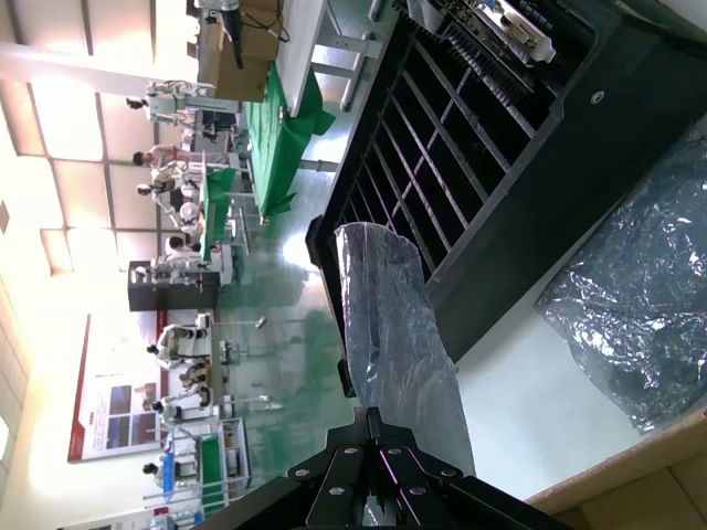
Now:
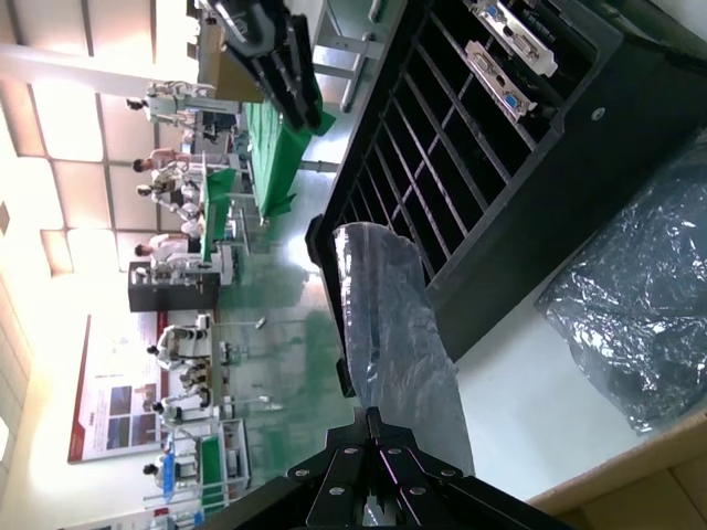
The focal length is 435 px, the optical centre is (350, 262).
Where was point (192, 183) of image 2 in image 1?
[192, 183]
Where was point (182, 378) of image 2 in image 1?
[182, 377]
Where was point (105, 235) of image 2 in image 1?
[105, 234]
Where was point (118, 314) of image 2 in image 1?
[118, 313]
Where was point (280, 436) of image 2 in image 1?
[279, 436]
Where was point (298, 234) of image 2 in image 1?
[298, 233]
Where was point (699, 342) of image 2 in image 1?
[699, 338]
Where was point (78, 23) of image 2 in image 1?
[78, 23]
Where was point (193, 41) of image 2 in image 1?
[193, 40]
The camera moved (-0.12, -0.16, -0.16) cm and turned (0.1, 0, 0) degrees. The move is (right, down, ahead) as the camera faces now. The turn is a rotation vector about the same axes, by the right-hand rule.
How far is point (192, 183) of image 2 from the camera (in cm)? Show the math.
Same point in image 1: (192, 183)
Lens distortion: small
Corrected for the turn = (192, 183) rotated by (-0.1, 0, 0) degrees = (192, 184)
Parallax in y = 184 − 183 = 1 px, too small to triangulate
Depth by eye ≈ 590.3 cm
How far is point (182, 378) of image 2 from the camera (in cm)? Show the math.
Same point in image 1: (182, 377)
Lens distortion: small
Corrected for the turn = (182, 377) rotated by (-0.1, 0, 0) degrees = (182, 378)
Parallax in x = 182 − 182 = 0 px, too small to triangulate
Depth by eye ≈ 483.8 cm
